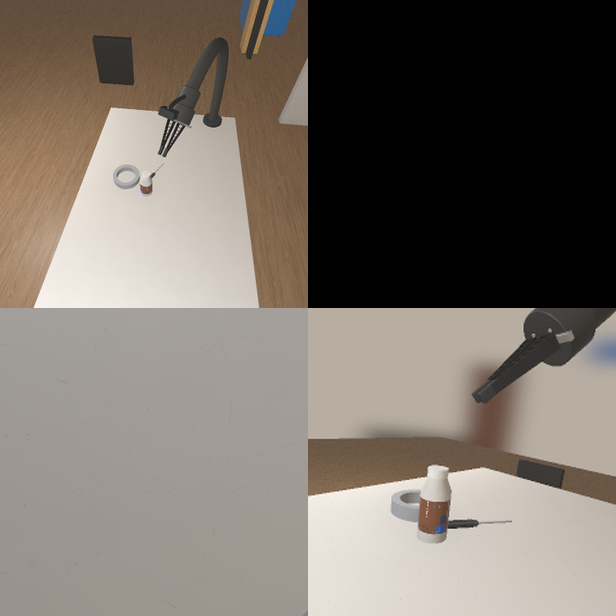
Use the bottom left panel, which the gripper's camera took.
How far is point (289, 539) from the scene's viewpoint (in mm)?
368

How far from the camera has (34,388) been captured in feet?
1.429

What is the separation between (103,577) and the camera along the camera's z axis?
1.216 ft

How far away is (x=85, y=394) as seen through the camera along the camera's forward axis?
42.9 cm

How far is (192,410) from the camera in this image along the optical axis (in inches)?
16.33

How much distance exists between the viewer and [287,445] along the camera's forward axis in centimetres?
39.6

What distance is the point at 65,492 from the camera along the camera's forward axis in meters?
0.398

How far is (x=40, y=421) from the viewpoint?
423mm
